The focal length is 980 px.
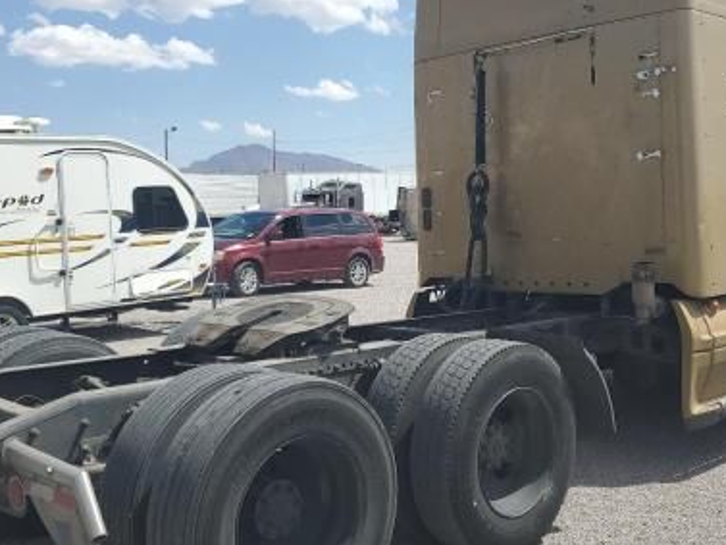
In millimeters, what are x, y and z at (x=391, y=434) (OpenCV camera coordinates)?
(133, 736, 4457)

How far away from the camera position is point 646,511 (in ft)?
17.2

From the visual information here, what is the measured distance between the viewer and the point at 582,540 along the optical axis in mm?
4814

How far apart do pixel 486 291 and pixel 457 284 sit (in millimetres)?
243

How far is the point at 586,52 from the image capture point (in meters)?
6.18

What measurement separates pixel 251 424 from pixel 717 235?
3623 mm

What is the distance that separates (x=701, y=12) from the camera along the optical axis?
587cm

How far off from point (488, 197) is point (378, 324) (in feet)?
4.59

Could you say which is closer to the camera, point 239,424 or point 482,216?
point 239,424

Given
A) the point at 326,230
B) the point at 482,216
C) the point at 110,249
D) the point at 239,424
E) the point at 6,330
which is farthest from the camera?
the point at 326,230

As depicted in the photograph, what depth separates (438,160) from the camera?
7132mm

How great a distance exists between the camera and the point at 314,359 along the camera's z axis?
182 inches

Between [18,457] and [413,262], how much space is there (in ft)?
75.2

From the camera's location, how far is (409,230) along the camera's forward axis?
3939cm

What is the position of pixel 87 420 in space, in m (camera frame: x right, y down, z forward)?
(-1.09, 0.59, 3.97)

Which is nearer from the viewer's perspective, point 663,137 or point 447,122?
point 663,137

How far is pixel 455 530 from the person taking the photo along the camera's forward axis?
434cm

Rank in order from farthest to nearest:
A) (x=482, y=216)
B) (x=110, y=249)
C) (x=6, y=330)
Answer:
(x=110, y=249) > (x=482, y=216) > (x=6, y=330)

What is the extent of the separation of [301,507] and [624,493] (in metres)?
2.39

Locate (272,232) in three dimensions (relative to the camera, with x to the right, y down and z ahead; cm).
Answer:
(-169, -76, 1854)

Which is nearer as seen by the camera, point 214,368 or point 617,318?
point 214,368

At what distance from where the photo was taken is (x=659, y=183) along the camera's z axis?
5.90 m

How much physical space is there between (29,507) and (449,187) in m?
3.87
